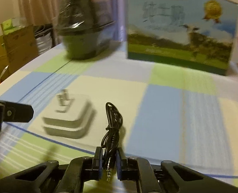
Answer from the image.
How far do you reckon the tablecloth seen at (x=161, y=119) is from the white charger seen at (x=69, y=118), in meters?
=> That's roughly 0.125 meters.
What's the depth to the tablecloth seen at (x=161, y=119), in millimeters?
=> 215 millimeters, roughly.
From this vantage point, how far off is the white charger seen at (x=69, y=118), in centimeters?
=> Approximately 17.6 centimeters.
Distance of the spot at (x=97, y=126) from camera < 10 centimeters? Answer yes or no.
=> no
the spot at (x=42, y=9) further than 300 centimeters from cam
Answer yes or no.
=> no
